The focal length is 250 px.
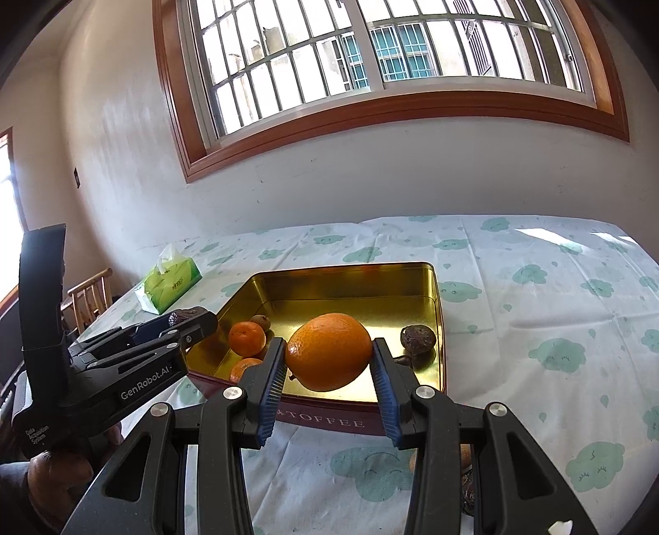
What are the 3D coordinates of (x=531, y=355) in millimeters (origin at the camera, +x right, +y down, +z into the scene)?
(191, 71, 173)

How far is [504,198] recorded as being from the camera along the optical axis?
1.637 feet

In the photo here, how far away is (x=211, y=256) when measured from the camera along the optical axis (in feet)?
2.025

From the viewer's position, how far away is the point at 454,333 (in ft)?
0.760

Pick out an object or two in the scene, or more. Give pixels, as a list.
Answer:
- wooden chair (89, 301)

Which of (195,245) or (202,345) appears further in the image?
(195,245)

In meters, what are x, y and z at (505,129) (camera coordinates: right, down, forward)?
(0.416, -0.355, 0.408)

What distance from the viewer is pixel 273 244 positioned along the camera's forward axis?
22.42 inches

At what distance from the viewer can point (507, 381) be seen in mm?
164

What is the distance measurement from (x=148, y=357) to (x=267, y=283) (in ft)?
0.787

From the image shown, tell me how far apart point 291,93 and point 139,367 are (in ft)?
3.227

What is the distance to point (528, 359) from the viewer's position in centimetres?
17.1

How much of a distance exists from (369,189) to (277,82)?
23.56 inches

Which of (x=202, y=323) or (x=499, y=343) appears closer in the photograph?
(x=202, y=323)

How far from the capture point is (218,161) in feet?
2.446

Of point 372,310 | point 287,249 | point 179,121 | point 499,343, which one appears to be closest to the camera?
point 499,343

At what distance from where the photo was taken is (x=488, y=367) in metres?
0.184

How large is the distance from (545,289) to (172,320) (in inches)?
15.93
